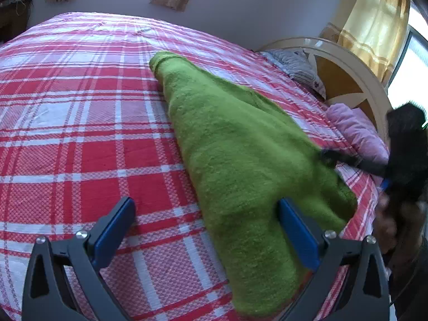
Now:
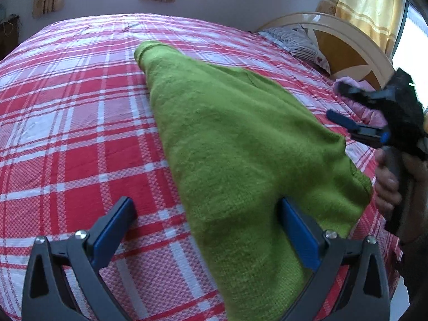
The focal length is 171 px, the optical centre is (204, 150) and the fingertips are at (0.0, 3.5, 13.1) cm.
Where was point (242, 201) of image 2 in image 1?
[252, 198]
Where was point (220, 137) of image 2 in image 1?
[235, 146]
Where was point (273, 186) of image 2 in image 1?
[279, 187]
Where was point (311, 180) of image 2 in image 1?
[304, 189]
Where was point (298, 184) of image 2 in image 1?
[295, 190]
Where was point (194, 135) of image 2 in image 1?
[213, 144]
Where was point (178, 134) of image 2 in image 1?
[198, 142]
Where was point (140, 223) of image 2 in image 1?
[156, 219]
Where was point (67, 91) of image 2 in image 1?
[83, 84]
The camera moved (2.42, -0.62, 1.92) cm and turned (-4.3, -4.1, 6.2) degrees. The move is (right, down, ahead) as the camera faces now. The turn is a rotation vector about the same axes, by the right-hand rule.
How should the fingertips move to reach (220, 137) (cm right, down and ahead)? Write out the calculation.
Match in image 1: (235, 146)
Lens distortion: small
Corrected for the turn = (235, 146) rotated by (4.3, 4.1, -6.2) degrees = (247, 129)
Disparity in x = 247 - 220 = 27 px
Pixels from centre = 247 - 204 = 43 px
Depth = (focal length * move right - pixels from centre * move ahead) / disparity = (171 * 2.42 - 43 * 1.92) / 27 = (413.82 - 82.56) / 27 = 331.26 / 27 = 12.3 cm
Right of the camera = (x - centre x) * depth / focal length = (220 - 204) * 12.3 / 171 = 1.2 cm
Down from the camera = (y - centre y) * depth / focal length = (137 - 150) * 12.3 / 171 = -0.9 cm
From the fingertips = (right, down, depth) - fingertips = (1.2, -0.9, 12.3) - (0.0, 3.5, 13.1) = (1.2, -4.4, -0.8) cm
Between the fingers? no
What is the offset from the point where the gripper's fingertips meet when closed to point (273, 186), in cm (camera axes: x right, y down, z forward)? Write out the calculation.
Match in image 1: (279, 187)
Lens distortion: too large to triangulate
Depth by eye ≈ 11.1 cm
Right of the camera ≈ 4.9 cm
Down from the camera ≈ 2.5 cm
From the fingertips = (right, down, depth) - fingertips = (4.9, 2.5, 11.1) - (0.0, 3.5, 13.1) = (4.9, -1.0, -2.0) cm
Between the fingers? maybe
